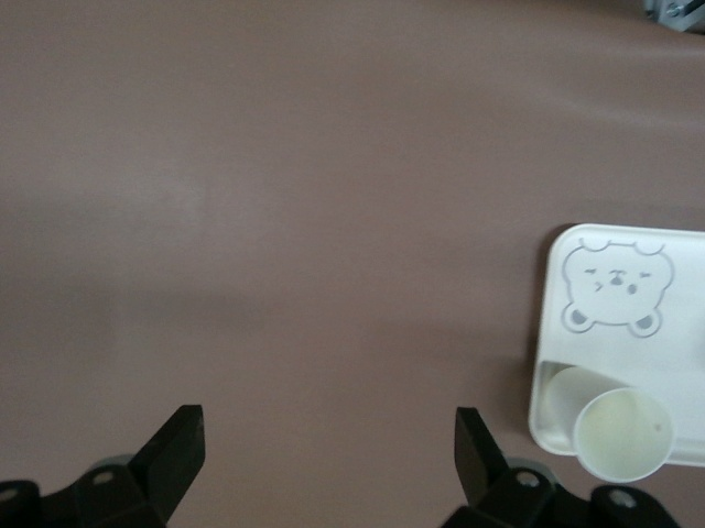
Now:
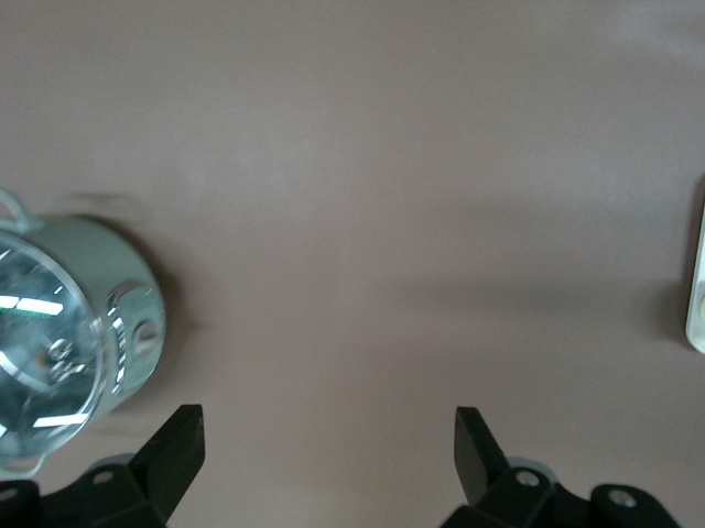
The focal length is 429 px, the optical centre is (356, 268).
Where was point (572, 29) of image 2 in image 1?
[392, 52]
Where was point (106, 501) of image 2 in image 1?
on the gripper
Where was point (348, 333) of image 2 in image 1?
[122, 396]
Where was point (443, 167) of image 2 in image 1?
[239, 203]
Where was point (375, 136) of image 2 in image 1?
[160, 161]
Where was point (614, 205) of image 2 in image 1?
[443, 262]
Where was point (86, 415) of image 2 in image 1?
out of view
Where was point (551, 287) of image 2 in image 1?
[368, 358]
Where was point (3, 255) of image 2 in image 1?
out of view
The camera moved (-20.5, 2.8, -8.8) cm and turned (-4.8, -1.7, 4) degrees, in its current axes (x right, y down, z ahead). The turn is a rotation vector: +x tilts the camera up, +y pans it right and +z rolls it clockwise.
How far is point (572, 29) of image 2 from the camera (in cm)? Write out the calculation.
In image 1: (392, 52)
Lens distortion: small
Without the rotation = (392, 52) rotated by (4.8, 1.7, -4) degrees = (390, 2)
Disparity in x = 390 - 572 = -182 px
Pixels from centre = 390 - 356 = 34 px
Depth = (focal length · move right - pixels from centre · move ahead) / disparity = (429 · (-20.5) - 34 · (-8.8)) / (-182) = (-8794.5 - (-299.2)) / (-182) = -8495.3 / (-182) = 46.7 cm
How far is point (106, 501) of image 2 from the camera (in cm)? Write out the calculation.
In image 1: it moves with the camera, so can't triangulate
Depth ≈ 9.6 cm
